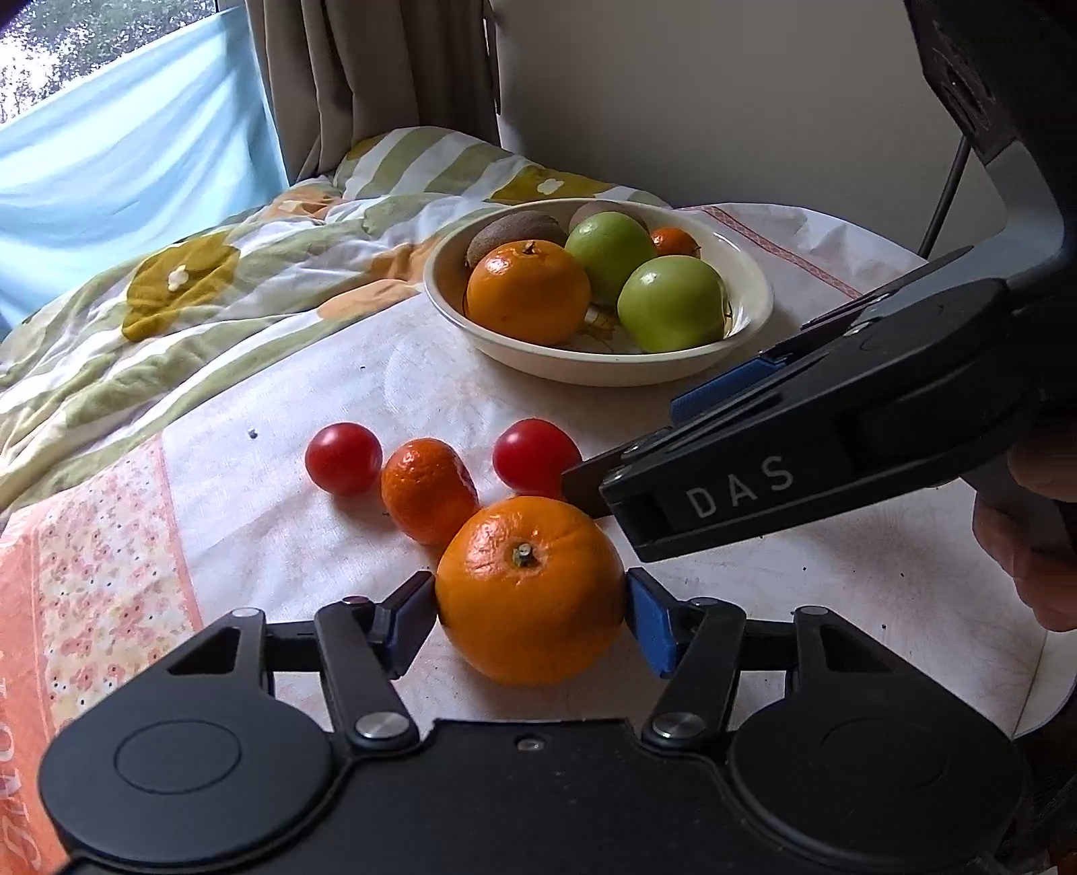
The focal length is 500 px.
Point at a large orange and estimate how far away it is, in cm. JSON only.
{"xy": [529, 587], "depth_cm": 12.7}
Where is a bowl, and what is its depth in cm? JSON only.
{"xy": [446, 271], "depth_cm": 27.6}
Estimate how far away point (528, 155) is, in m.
1.22
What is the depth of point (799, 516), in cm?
7.5
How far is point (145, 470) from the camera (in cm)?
22.0
